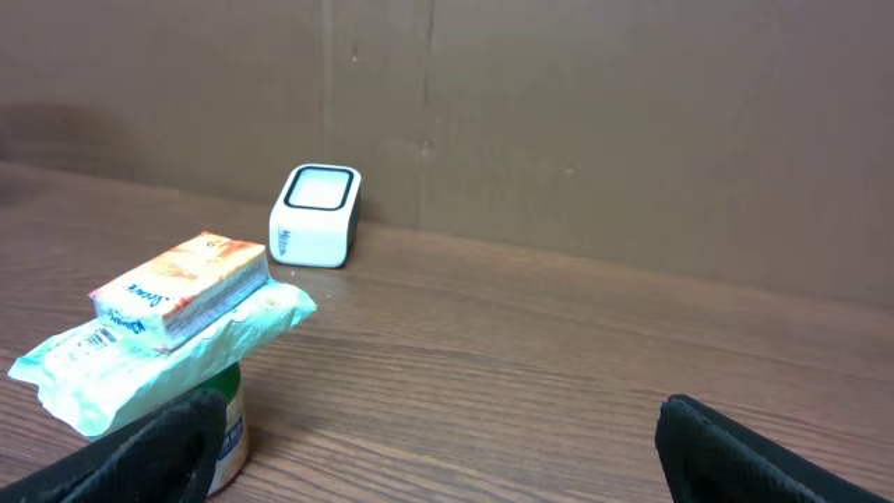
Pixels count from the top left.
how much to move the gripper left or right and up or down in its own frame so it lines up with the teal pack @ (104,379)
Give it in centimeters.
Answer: Move 15.5 centimeters to the left and 6.8 centimeters down.
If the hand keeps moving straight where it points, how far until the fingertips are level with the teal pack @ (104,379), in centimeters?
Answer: Around 8.9 centimeters forward.
